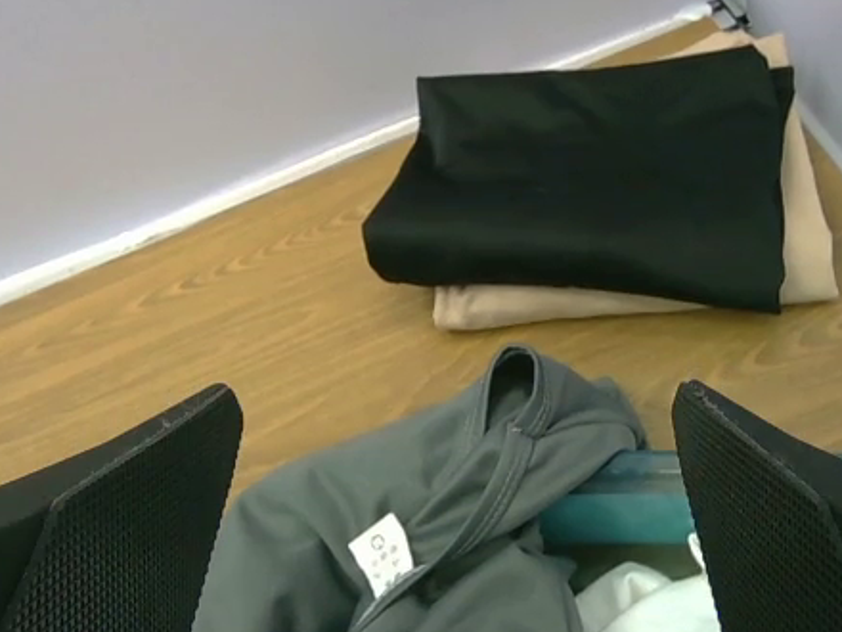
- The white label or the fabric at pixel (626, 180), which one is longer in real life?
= fabric
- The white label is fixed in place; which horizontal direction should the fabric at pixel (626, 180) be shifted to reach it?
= left
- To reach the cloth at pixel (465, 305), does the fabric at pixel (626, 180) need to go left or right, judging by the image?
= left
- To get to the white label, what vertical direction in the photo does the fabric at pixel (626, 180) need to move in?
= down
